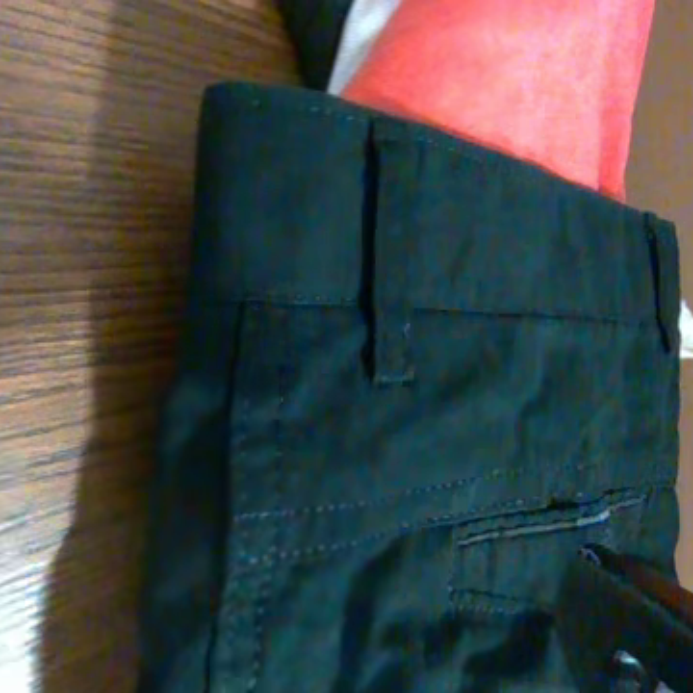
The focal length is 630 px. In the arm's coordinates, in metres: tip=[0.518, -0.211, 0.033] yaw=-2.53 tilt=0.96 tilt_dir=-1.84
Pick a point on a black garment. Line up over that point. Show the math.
Black garment: pixel (428, 443)
Spot straight below the gripper: (210, 560)
Offset right in the picture: about 0.051 m
Offset up in the picture: about 0.018 m
Picture right, in the arm's axes = (cos(yaw), sin(yaw)) = (cos(-2.53), sin(-2.53)) = (-0.819, -0.574)
Picture up, in the arm's axes = (-sin(yaw), cos(yaw)) = (0.574, -0.819)
Move = offset right * picture right + offset up * picture up = 0.051 * (-0.819, -0.574) + 0.018 * (0.574, -0.819) = (-0.031, -0.044) m
New position = tip + move = (0.518, -0.211) + (-0.031, -0.044) = (0.487, -0.255) m
Distance to move = sqrt((-0.031)^2 + (-0.044)^2) = 0.054 m
Lined up before moving (within 0.02 m)? 0.054 >= 0.02, so no
